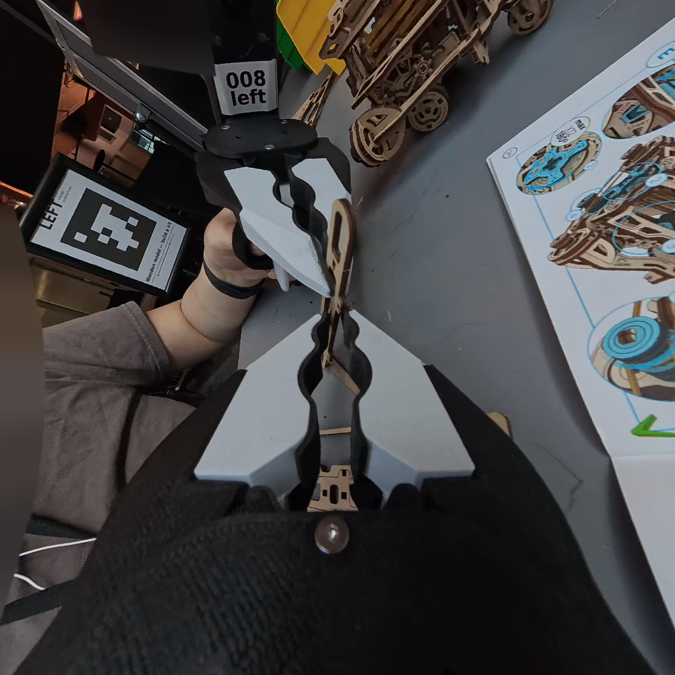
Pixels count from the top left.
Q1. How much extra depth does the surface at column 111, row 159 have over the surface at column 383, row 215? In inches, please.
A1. roughly 186.7in

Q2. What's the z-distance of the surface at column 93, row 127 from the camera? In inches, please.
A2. roughly 190.6in

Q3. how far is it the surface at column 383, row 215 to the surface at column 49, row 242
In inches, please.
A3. roughly 31.2in

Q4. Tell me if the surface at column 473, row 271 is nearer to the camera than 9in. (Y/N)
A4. Y

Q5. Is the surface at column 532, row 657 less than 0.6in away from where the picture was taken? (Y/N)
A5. N

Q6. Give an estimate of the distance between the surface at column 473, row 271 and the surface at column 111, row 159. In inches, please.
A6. roughly 275.3in

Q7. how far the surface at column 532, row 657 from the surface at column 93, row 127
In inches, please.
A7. roughly 289.0in

